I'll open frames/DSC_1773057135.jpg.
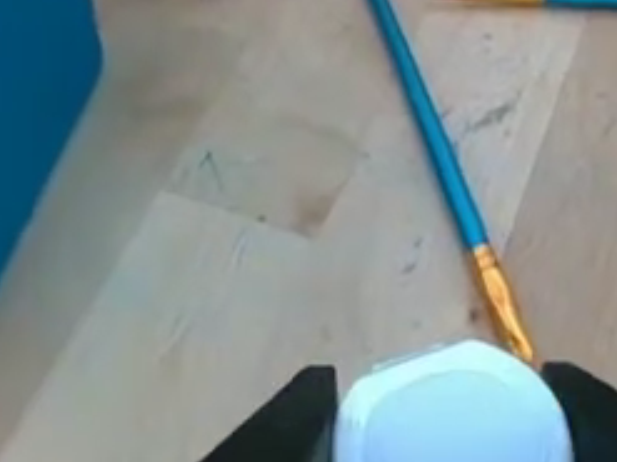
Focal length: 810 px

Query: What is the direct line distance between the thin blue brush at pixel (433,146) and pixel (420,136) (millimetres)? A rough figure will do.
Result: Straight line: 8 mm.
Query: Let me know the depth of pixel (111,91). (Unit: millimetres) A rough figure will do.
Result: Approximately 243 mm.
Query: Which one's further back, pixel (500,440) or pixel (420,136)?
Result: pixel (420,136)
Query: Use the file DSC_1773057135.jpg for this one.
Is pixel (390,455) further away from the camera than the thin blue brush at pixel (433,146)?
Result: no
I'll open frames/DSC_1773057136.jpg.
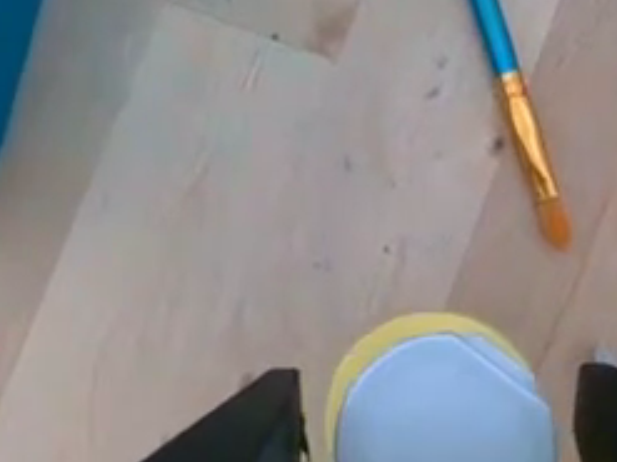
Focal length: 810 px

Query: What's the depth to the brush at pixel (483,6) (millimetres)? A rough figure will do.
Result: It's 195 mm away.
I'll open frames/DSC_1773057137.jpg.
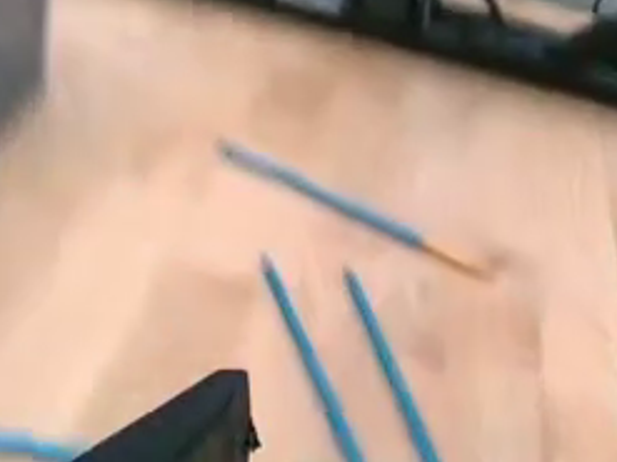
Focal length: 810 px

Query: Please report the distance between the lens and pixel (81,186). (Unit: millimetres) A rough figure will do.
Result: That's 428 mm.
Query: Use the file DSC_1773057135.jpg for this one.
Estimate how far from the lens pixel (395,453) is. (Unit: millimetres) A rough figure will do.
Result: About 85 mm.
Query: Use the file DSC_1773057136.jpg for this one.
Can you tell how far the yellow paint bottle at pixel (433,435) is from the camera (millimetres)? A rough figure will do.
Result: Looks like 94 mm.
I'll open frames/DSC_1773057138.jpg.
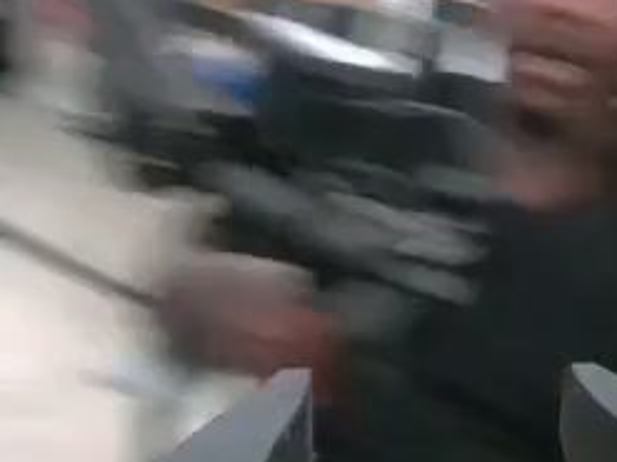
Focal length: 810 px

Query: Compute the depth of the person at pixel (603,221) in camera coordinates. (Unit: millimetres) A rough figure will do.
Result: It's roughly 645 mm from the lens.
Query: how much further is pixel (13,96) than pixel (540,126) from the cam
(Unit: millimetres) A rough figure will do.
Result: 3866 mm.
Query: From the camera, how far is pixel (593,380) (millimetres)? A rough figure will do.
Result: 95 mm or so.
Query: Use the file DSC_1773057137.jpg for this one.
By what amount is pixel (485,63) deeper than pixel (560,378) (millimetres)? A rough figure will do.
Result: My estimate is 226 mm.
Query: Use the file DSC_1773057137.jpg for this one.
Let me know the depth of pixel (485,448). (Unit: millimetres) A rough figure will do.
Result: It's about 335 mm away.
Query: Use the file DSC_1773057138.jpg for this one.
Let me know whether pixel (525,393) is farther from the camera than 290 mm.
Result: yes
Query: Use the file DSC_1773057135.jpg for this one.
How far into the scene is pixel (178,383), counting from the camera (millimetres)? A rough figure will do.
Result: About 197 mm.
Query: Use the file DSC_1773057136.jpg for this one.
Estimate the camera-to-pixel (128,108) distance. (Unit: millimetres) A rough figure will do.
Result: Pixel (128,108) sits about 206 mm away.
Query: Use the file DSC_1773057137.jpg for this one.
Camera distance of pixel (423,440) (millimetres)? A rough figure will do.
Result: It's 330 mm away.
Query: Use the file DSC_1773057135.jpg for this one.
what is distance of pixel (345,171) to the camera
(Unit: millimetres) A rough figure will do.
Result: Depth: 223 mm.
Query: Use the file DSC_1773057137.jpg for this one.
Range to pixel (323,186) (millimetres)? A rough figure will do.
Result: The camera is 459 mm from pixel (323,186).
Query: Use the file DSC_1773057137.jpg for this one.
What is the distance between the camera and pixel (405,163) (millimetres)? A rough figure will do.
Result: Maybe 493 mm.
